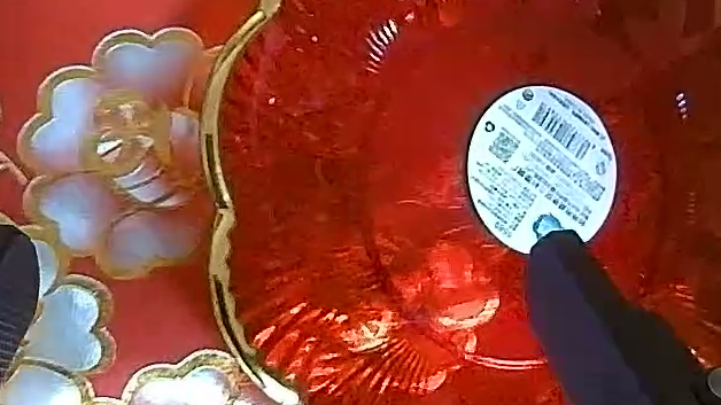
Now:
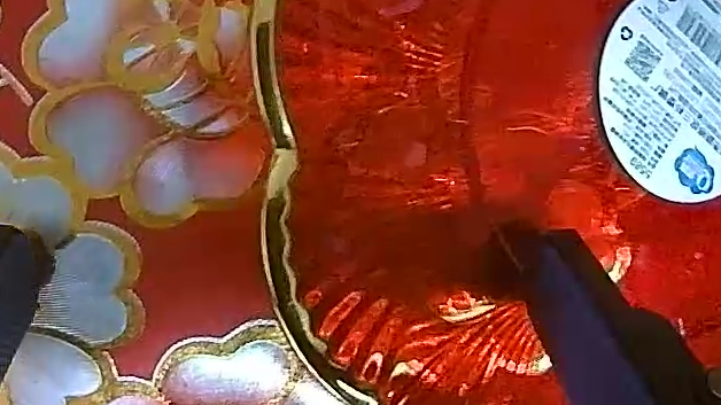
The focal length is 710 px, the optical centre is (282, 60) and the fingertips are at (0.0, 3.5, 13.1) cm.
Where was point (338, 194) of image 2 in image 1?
[266, 248]
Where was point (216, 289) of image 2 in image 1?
[171, 326]
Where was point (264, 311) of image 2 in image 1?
[209, 342]
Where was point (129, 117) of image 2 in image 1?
[101, 195]
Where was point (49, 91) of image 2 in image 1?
[39, 174]
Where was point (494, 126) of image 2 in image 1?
[384, 199]
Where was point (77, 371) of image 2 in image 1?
[60, 394]
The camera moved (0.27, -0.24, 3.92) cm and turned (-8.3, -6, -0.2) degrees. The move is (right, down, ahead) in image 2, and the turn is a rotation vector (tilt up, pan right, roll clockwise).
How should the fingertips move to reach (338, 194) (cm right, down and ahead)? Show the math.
In image 1: (266, 248)
Lens distortion: too large to triangulate
Estimated depth: about 10.3 cm
Right of the camera = (x - centre x) * depth / focal length = (338 - 282) * 10.3 / 710 = 0.8 cm
Down from the camera = (y - centre y) * depth / focal length = (194 - 60) * 10.3 / 710 = 1.9 cm
Offset = (right, down, depth) - fingertips = (0.8, 1.9, 10.3) - (0.0, 3.5, 13.1) = (0.8, -1.6, -2.8) cm
Would closing now pinch that exact spot? no
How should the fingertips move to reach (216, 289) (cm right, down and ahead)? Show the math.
In image 1: (171, 326)
Lens distortion: too large to triangulate
Estimated depth: about 11.7 cm
Right of the camera = (x - centre x) * depth / focal length = (216 - 282) * 11.7 / 710 = -1.1 cm
Down from the camera = (y - centre y) * depth / focal length = (289 - 60) * 11.7 / 710 = 3.8 cm
Offset = (right, down, depth) - fingertips = (-1.1, 3.8, 11.7) - (0.0, 3.5, 13.1) = (-1.1, 0.3, -1.4) cm
Would closing now pinch that exact spot? yes
